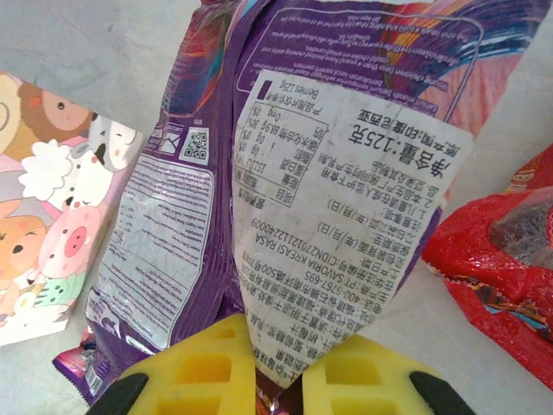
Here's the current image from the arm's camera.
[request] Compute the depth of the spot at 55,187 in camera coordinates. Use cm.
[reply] 26 cm
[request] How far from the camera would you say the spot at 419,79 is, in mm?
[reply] 68 mm
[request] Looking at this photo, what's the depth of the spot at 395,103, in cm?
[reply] 7 cm
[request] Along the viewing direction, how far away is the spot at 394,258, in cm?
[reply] 7 cm
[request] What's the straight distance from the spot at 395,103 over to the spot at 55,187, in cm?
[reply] 27 cm
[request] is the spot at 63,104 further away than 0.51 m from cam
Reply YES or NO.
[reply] NO
